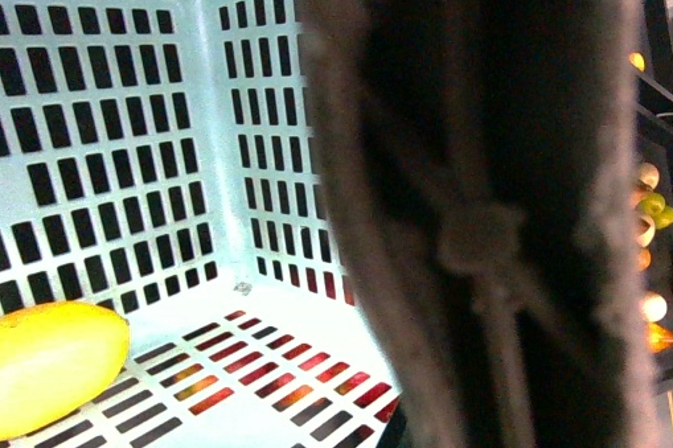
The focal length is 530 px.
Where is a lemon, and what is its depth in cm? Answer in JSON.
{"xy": [44, 368], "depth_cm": 24.5}
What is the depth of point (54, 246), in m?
0.27
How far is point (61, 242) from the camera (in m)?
0.28
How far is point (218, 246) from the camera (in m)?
0.35
